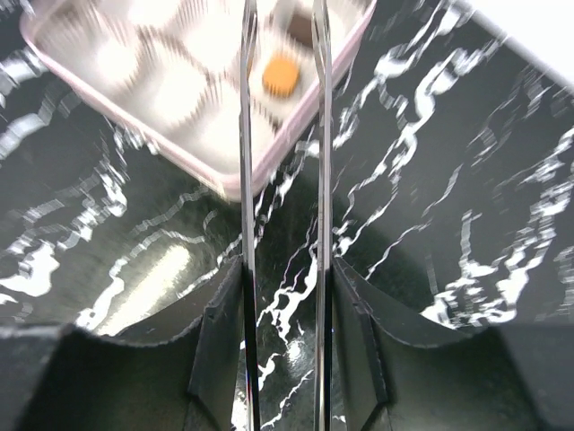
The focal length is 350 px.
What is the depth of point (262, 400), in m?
0.254
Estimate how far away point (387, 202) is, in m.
0.283
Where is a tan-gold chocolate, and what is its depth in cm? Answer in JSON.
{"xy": [282, 71], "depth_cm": 26.7}
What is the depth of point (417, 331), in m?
0.072
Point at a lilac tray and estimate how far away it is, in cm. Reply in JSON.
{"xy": [168, 84], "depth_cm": 25.2}
